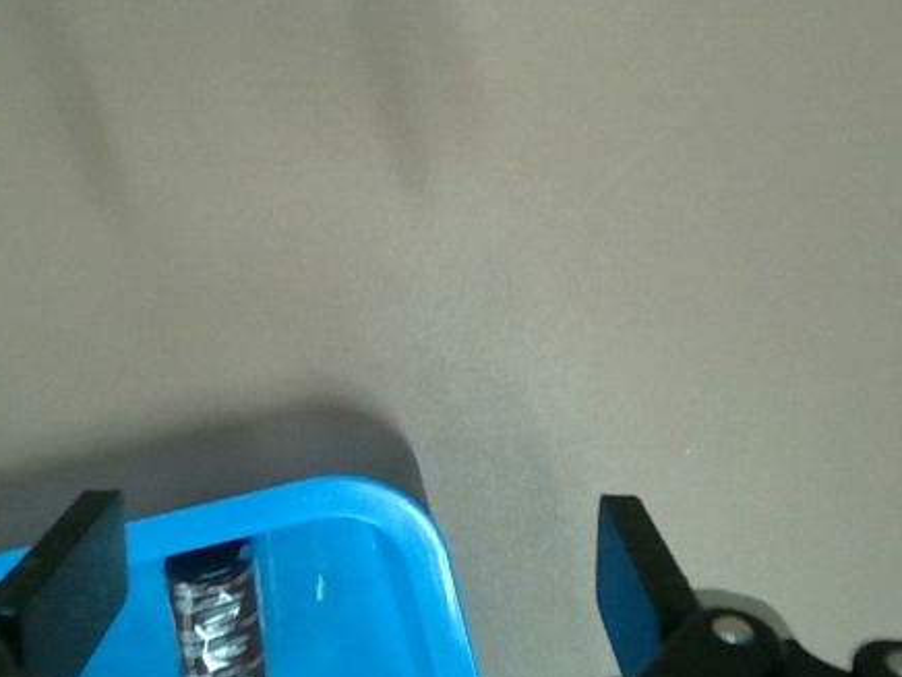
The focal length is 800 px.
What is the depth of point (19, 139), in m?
0.244
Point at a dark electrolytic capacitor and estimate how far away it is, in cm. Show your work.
Position in the image: (214, 586)
Endpoints: (179, 642), (258, 630)
Size in the image = √((258 - 179)² + (642 - 630)²) = 80 px
Real size ≈ 2.5 cm
Distance = focal length · real size / size in the image = 800 · 2.5 / 80 = 25.0 cm
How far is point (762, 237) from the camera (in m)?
0.271
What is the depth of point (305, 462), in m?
0.274
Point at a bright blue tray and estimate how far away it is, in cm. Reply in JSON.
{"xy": [367, 640], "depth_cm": 28.8}
